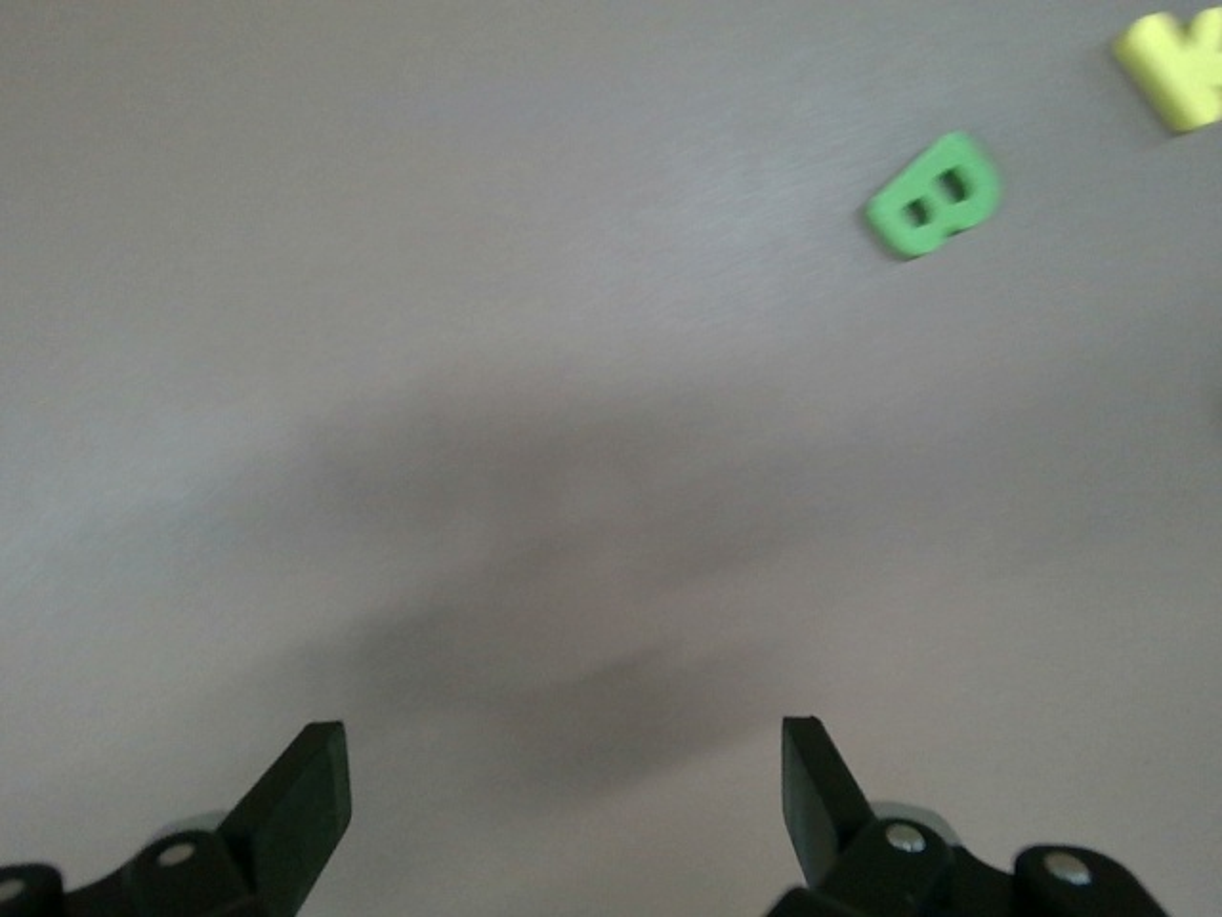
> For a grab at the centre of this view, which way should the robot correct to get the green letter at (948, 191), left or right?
right
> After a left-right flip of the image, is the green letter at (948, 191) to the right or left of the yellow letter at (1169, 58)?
right
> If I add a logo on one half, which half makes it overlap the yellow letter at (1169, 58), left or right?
right
